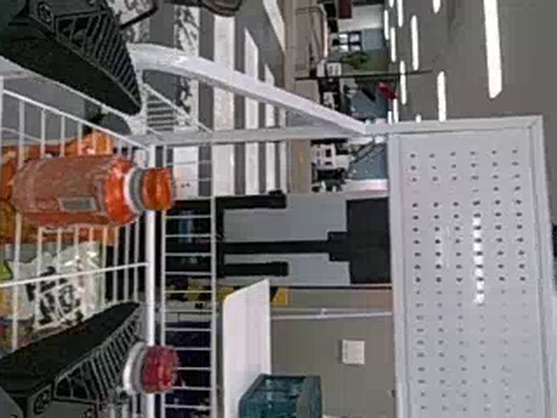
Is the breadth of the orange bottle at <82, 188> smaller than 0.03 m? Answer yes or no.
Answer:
no
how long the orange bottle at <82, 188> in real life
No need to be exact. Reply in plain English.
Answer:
In the real world, the longest dimension of the orange bottle at <82, 188> is about 0.14 m.
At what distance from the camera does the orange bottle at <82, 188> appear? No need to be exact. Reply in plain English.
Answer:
The z-distance from the camera to the orange bottle at <82, 188> is 0.31 m.
